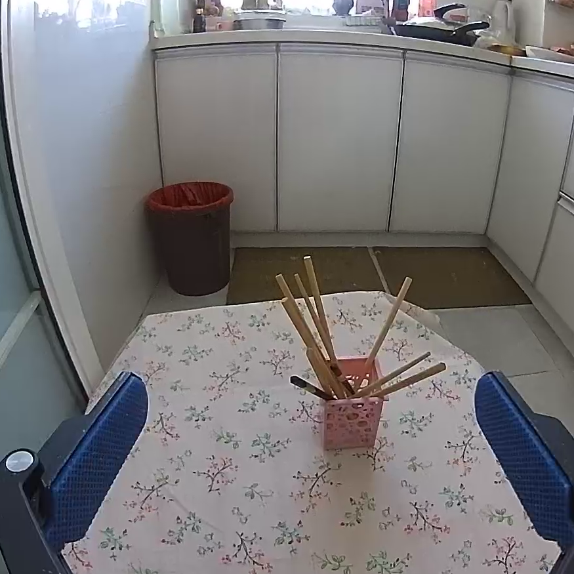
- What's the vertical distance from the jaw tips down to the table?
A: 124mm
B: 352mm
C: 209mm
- B
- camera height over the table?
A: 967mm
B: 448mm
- B
